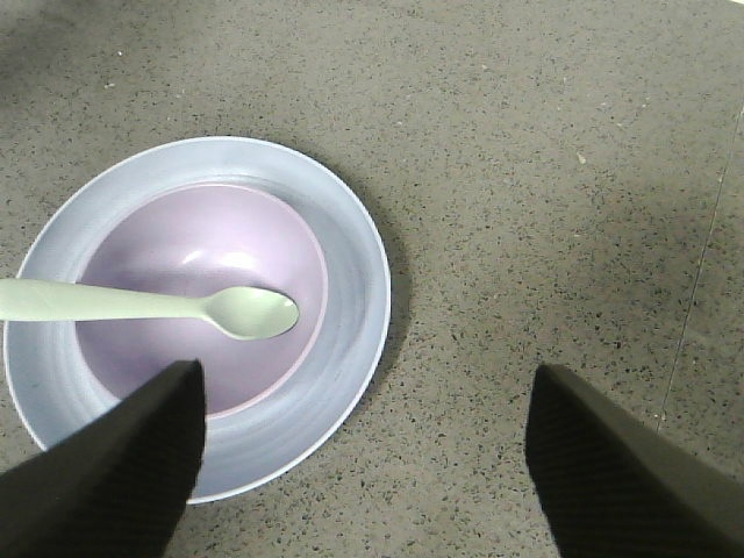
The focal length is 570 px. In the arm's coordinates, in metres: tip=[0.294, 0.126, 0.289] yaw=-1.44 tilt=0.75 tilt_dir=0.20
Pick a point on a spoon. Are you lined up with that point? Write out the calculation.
Spoon: at (247, 313)
Spot straight below the gripper: (387, 454)
Error right in the picture ≈ -0.082 m
Error up in the picture ≈ 0.076 m
Picture right, in the arm's axes = (cos(yaw), sin(yaw)) = (cos(-1.44), sin(-1.44)) = (0.130, -0.991)
Picture up, in the arm's axes = (-sin(yaw), cos(yaw)) = (0.991, 0.130)
Move = error right × picture right + error up × picture up = -0.082 × (0.130, -0.991) + 0.076 × (0.991, 0.130) = (0.065, 0.091) m
New position = tip + move = (0.294, 0.126) + (0.065, 0.091) = (0.359, 0.217) m
Distance to move = √(0.065² + 0.091²) = 0.112 m
Lined up (within 0.02 m)? 0.112 ≥ 0.02, so no
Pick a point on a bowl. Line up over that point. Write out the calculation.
Bowl: at (264, 427)
Spot straight below the gripper: (387, 454)
Error right in the picture ≈ -0.068 m
Error up in the picture ≈ 0.013 m
Picture right, in the arm's axes = (cos(yaw), sin(yaw)) = (cos(-1.44), sin(-1.44)) = (0.130, -0.991)
Picture up, in the arm's axes = (-sin(yaw), cos(yaw)) = (0.991, 0.130)
Move = error right × picture right + error up × picture up = -0.068 × (0.130, -0.991) + 0.013 × (0.991, 0.130) = (0.004, 0.069) m
New position = tip + move = (0.294, 0.126) + (0.004, 0.069) = (0.298, 0.195) m
Distance to move = √(0.004² + 0.069²) = 0.069 m
Lined up already (within 0.02 m)? 0.069 ≥ 0.02, so no
